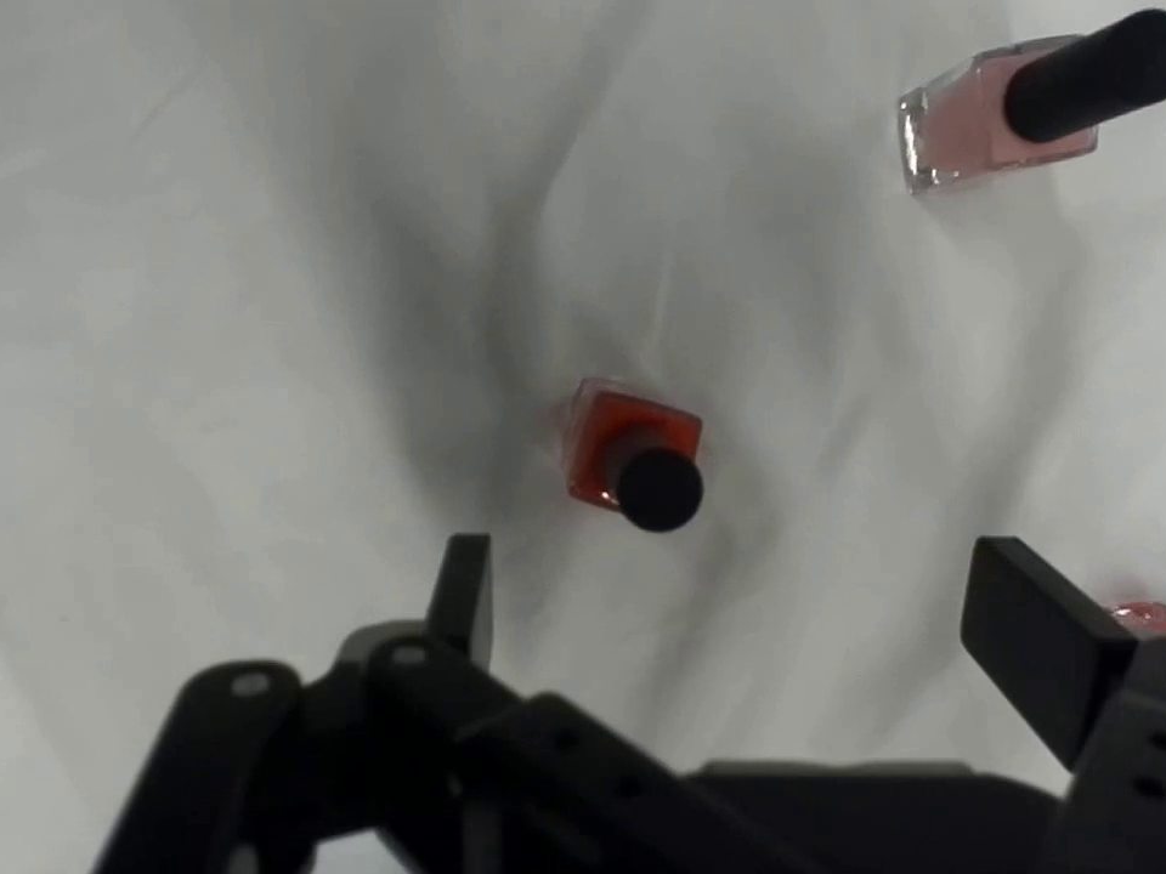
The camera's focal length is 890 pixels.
1. If a divider is placed between the nail polish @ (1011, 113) and the black cap @ (660, 489), on which side of it in the image does the nail polish end up, left or right? Format: JSON
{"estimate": "right"}
2. Ignoring the half of the frame that the nail polish is missing from, which half remains to look at, right or left? Format: JSON
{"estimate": "right"}
3. If this image were a map with north pointing down, which of the nail polish or the black cap @ (660, 489) would lie further north? Format: JSON
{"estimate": "the black cap"}
4. With scissors working up from the picture's bottom, which of the black cap @ (660, 489) or the nail polish do they reach first? Format: JSON
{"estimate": "the black cap"}
